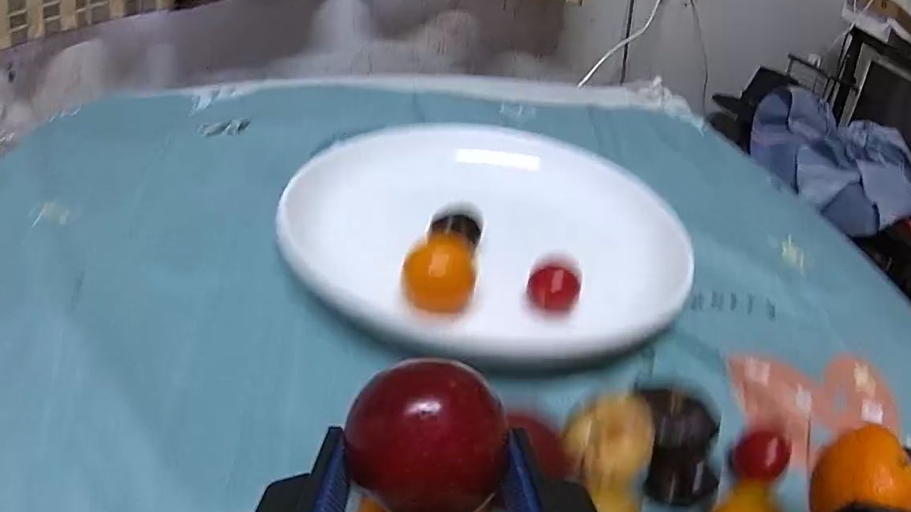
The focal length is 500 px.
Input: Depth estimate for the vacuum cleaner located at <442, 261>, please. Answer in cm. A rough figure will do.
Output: vacuum cleaner not found
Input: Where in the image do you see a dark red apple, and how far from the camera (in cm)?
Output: <424, 437>, 10 centimeters
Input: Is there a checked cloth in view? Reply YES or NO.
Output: NO
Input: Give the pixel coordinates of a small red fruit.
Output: <553, 286>
